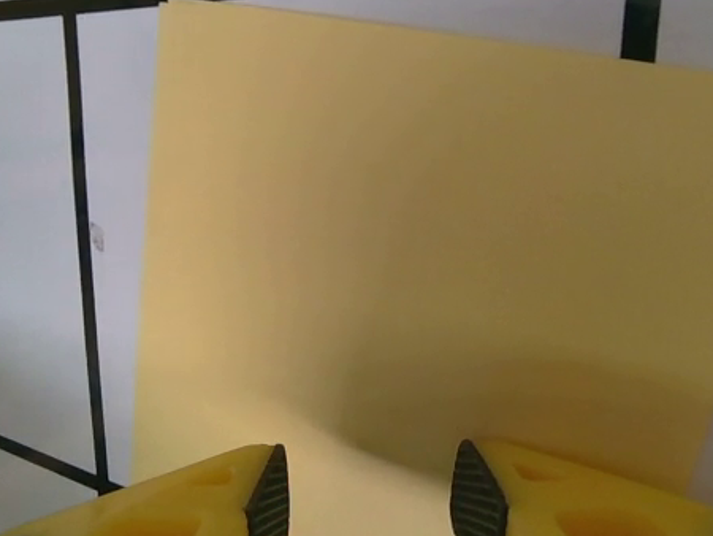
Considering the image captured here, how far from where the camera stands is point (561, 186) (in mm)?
79

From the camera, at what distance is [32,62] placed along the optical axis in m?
0.123

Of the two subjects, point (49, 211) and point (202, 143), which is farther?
point (49, 211)

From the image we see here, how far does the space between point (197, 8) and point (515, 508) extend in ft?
0.288

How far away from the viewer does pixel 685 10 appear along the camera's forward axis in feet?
0.226

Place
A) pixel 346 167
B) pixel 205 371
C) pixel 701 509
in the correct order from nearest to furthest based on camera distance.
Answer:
pixel 701 509 < pixel 346 167 < pixel 205 371

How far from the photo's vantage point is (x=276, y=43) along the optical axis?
3.75 inches

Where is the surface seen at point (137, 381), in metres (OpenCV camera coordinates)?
(-0.044, 0.023, 0.126)

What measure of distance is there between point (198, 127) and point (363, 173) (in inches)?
1.28

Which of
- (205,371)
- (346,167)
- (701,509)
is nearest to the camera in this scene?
(701,509)

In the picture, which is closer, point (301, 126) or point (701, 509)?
point (701, 509)

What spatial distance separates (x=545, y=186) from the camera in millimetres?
80

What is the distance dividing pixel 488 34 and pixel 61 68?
85 millimetres

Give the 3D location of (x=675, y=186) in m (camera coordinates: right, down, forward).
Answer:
(0.038, -0.010, 0.073)

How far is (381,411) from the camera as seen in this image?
0.100 m

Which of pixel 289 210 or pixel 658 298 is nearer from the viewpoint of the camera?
pixel 658 298

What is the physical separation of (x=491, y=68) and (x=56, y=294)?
103 mm

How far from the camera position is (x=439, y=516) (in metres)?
0.098

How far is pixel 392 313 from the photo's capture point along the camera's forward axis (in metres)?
0.095

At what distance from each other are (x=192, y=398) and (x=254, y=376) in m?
0.017

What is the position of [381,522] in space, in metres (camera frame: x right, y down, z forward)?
(0.004, 0.042, 0.104)

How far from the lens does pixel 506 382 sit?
0.089 metres

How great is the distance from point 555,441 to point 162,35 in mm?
90
